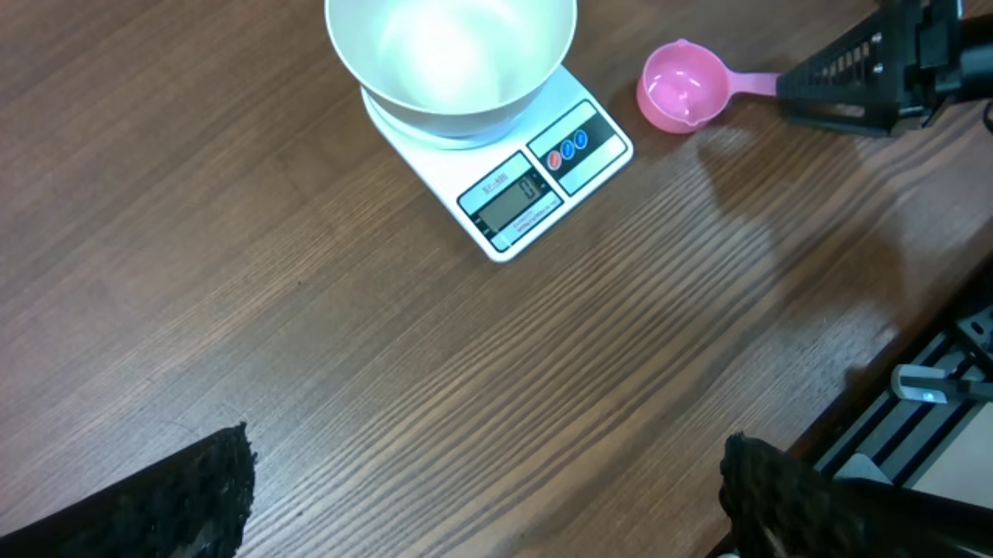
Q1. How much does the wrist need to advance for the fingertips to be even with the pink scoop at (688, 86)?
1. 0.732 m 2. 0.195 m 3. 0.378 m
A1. 3.

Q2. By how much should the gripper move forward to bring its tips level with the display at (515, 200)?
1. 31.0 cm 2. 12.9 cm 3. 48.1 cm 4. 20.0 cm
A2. 1.

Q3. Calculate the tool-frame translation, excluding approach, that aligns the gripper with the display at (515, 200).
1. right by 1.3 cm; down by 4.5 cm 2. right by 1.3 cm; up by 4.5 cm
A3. 1.

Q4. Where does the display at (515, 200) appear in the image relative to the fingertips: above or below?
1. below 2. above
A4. 2.

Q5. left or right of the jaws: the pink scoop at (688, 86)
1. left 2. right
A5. 2.

